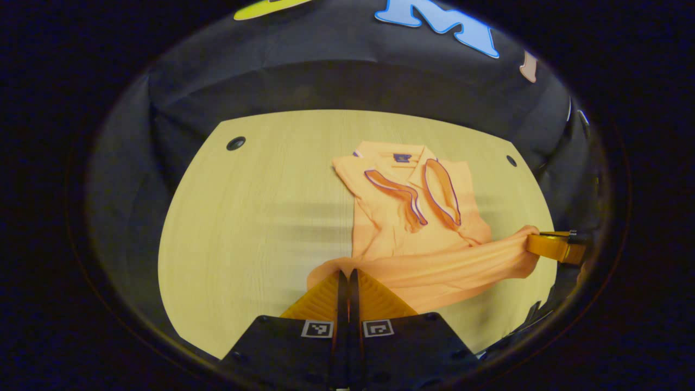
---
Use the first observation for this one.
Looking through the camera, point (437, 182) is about twelve inches away.
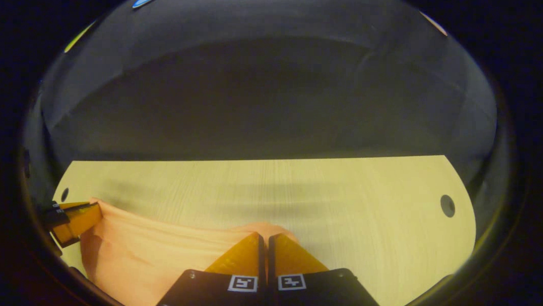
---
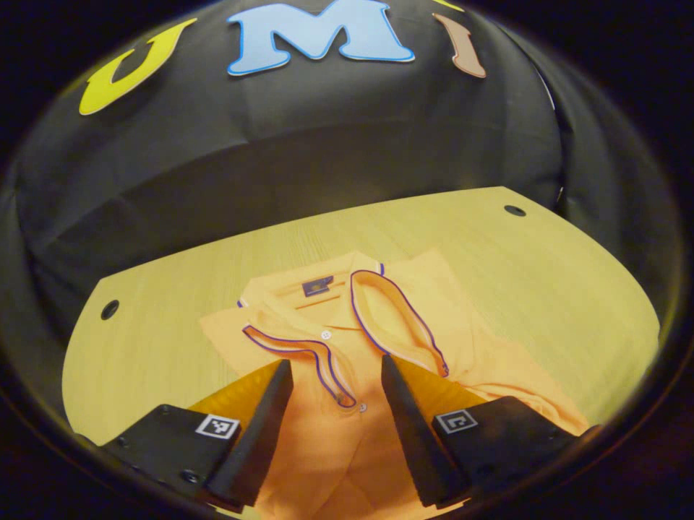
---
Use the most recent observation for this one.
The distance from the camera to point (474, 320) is eight inches.
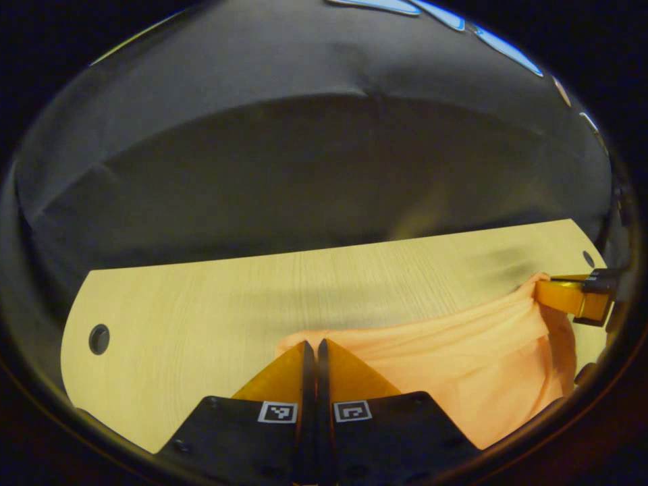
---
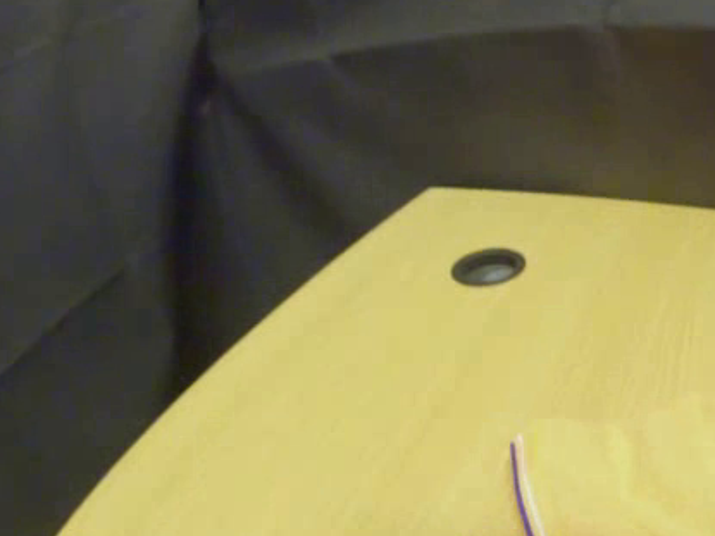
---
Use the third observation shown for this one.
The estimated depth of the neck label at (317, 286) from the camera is eleven inches.
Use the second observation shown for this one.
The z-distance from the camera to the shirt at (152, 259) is five inches.
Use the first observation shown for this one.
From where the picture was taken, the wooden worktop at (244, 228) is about eleven inches away.
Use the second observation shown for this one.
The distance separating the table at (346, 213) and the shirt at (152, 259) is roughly ten inches.
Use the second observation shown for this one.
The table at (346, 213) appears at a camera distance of seven inches.
